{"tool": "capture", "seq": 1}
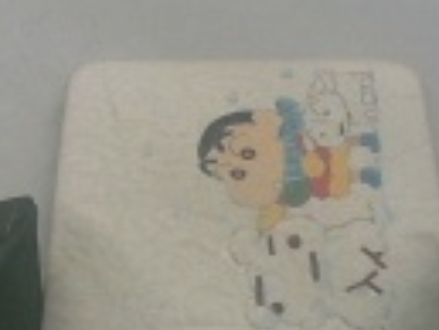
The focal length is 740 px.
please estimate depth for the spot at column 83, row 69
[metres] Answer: 0.110 meters
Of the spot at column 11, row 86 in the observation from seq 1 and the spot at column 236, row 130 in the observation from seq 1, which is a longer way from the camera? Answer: The spot at column 11, row 86 in the observation from seq 1
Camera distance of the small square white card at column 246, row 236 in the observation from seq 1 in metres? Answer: 0.094 meters
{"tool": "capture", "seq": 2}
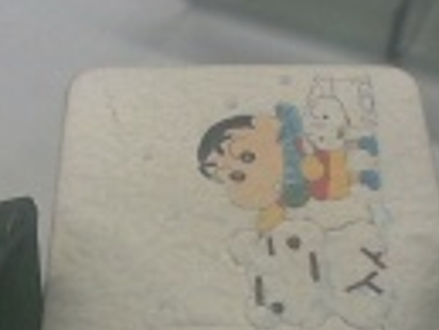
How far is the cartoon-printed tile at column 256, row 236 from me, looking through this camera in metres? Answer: 0.094 meters
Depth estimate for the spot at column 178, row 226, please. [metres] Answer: 0.095 meters
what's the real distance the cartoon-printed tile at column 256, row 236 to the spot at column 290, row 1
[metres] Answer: 0.110 meters
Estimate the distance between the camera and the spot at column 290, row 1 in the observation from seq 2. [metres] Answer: 0.192 meters
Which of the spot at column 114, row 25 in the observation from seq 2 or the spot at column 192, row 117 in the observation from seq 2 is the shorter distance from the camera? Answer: The spot at column 192, row 117 in the observation from seq 2
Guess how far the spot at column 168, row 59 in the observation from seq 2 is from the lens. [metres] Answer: 0.210 meters
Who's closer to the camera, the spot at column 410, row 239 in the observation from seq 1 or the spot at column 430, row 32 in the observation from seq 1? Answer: The spot at column 410, row 239 in the observation from seq 1
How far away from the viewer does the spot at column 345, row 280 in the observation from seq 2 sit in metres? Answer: 0.092 meters
